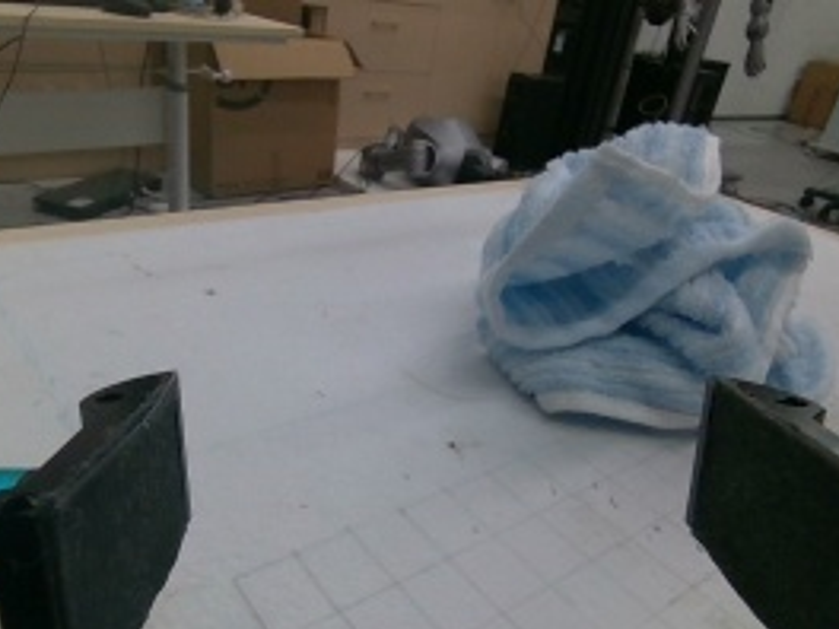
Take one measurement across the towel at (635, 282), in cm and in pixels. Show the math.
Real span ≈ 12.9 cm
Edge pixels: (482, 311), (807, 250)
Span in pixels = √((807 − 482)² + (311 − 250)²) = 331 px
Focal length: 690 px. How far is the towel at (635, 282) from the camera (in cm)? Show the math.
Depth = focal length × real span / span in pixels = 690 × 12.9 / 331 = 26.9 cm
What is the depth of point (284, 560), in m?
0.199
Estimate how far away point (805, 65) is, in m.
3.939
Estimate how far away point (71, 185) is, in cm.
224.5
